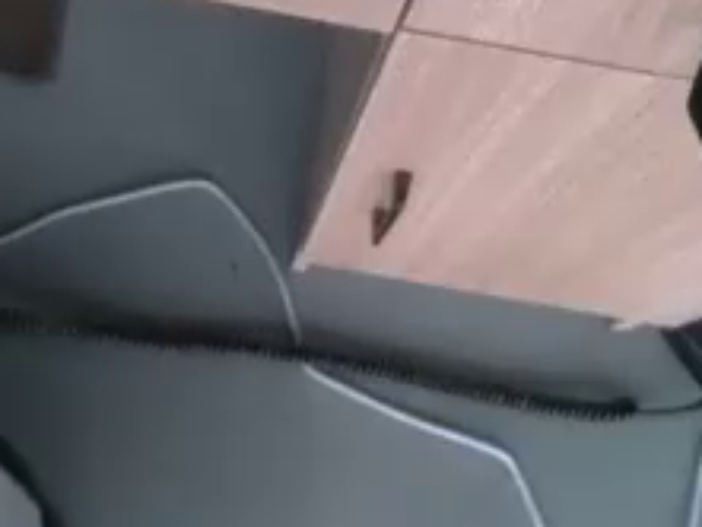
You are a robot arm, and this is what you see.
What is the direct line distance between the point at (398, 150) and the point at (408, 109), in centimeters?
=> Estimated: 7 centimeters.
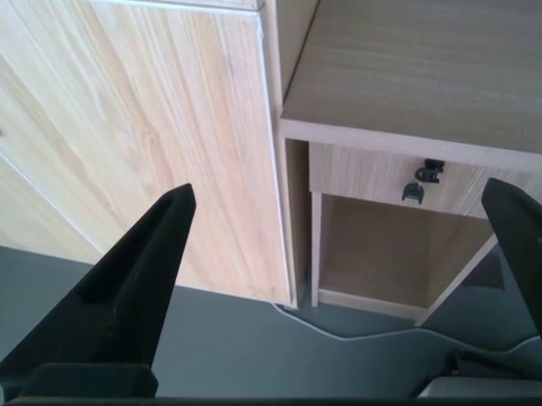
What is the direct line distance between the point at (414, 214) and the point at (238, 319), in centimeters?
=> Estimated: 56 centimeters.
